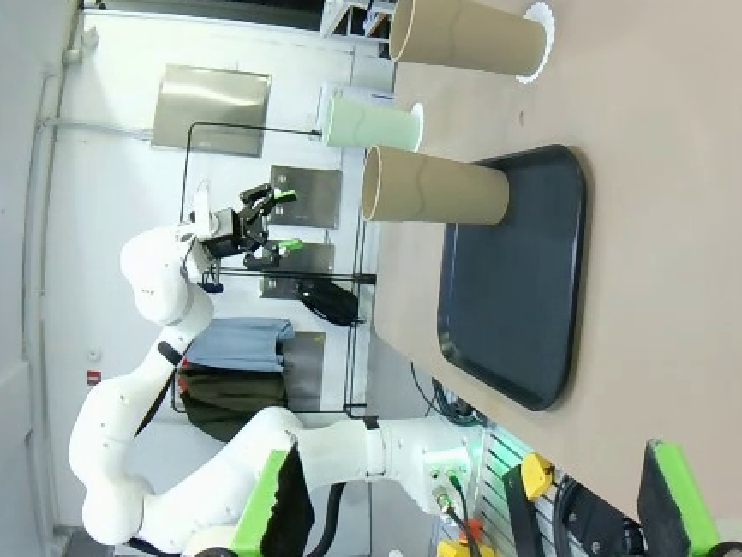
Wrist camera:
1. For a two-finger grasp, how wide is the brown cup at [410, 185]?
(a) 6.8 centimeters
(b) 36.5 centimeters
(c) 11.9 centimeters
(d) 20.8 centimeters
a
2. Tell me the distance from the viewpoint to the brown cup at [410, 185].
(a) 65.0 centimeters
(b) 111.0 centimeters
a
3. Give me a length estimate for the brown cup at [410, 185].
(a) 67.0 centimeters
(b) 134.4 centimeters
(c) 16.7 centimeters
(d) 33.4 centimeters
c
